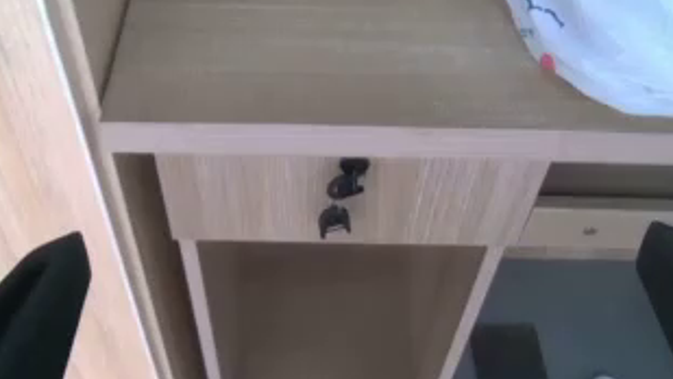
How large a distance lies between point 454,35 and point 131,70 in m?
0.239

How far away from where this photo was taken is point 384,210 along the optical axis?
570 mm

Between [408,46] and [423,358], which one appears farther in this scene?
[423,358]

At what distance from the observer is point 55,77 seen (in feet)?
1.489

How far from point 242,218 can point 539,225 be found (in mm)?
241

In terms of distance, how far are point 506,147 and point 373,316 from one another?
583mm

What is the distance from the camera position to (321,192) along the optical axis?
1.795ft

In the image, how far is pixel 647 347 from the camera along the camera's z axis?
3.926 feet

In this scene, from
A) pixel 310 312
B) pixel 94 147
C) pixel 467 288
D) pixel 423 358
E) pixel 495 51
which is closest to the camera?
pixel 94 147

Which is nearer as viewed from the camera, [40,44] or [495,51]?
[40,44]

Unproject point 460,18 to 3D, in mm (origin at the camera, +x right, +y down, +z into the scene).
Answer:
(94, -129, 576)

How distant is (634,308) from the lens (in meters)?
1.250

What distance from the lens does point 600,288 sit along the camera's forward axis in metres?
1.267

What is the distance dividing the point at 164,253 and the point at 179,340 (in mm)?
141

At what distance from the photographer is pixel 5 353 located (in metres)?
0.095

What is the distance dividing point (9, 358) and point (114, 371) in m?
0.680

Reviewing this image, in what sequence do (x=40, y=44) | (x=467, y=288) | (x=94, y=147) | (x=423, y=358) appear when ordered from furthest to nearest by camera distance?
(x=423, y=358)
(x=467, y=288)
(x=94, y=147)
(x=40, y=44)

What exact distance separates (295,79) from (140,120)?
112mm

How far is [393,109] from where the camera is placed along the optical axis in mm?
503

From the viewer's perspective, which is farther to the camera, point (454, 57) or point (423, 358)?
point (423, 358)

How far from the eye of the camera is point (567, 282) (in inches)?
50.08

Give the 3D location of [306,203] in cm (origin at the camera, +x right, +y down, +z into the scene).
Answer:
(-2.4, 1.2, 55.6)

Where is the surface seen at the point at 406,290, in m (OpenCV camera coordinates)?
(0.103, 0.155, 1.077)
